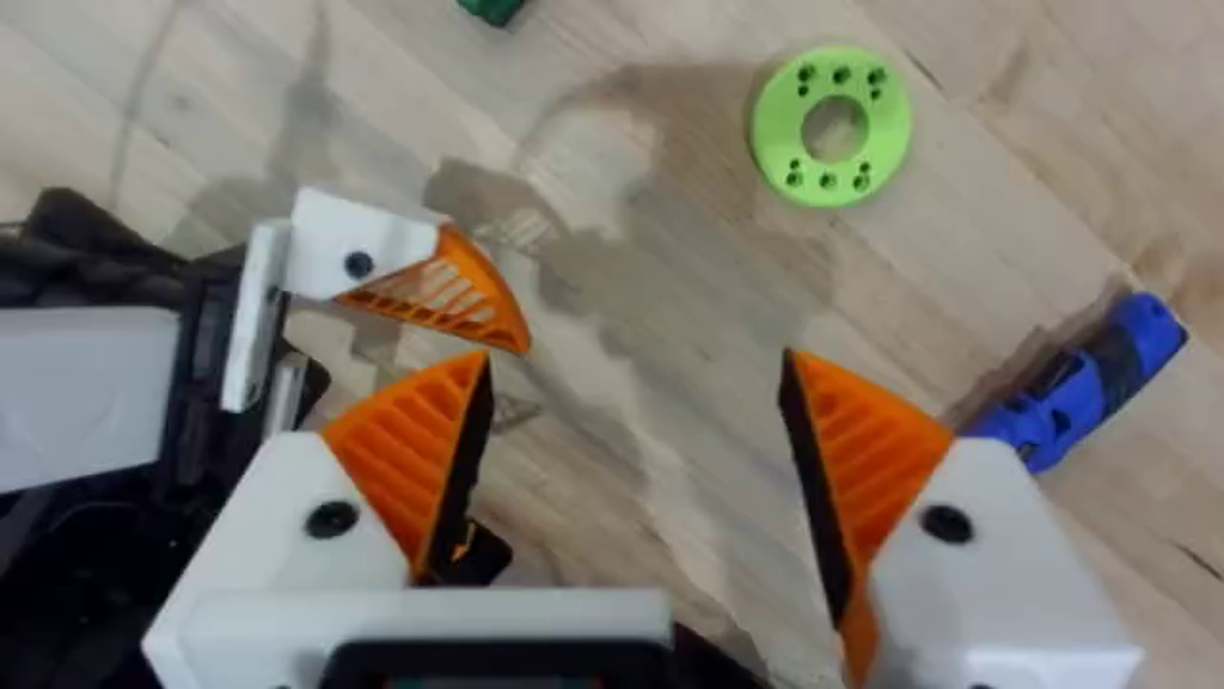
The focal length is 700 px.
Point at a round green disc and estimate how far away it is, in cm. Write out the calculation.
Pixel: (848, 73)
Edges: (750, 126), (911, 126)
Apparent span = 911 − 750 = 161 px
True span ≈ 8.9 cm
Depth = focal length × true span / apparent span = 700 × 8.9 / 161 = 38.7 cm
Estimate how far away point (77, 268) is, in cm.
26.9
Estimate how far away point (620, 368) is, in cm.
46.0
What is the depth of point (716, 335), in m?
0.451
